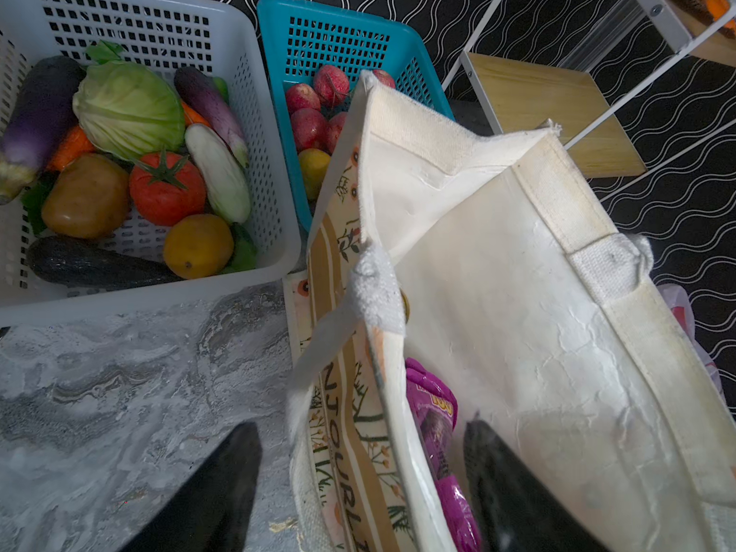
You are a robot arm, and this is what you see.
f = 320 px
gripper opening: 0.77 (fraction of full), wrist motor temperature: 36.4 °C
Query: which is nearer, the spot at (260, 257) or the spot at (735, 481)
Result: spot at (735, 481)
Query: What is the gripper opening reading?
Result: 0.77 of full opening
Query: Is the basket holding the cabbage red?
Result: No, the basket holding the cabbage is white.
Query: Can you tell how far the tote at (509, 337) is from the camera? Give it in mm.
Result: 304
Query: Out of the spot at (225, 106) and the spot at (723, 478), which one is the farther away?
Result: spot at (225, 106)
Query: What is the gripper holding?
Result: Nothing that can be seen
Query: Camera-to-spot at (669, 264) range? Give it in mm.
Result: 603
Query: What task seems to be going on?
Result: The robot seems to be packing items into, or unpacking them from, a shopping bag.
